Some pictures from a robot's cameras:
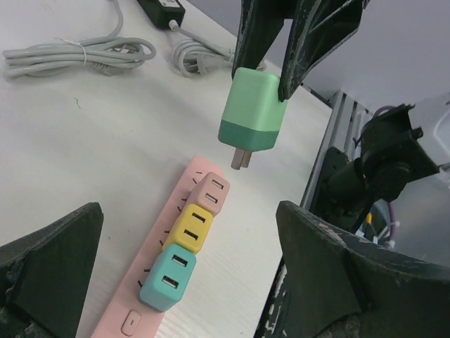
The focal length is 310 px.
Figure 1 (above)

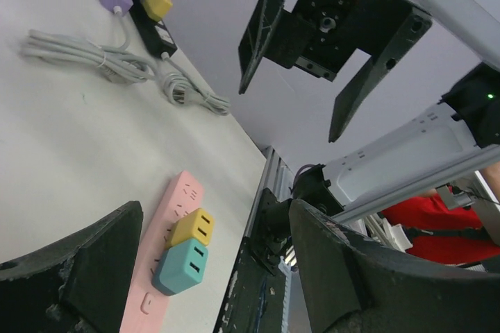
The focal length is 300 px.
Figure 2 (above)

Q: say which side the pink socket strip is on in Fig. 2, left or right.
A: left
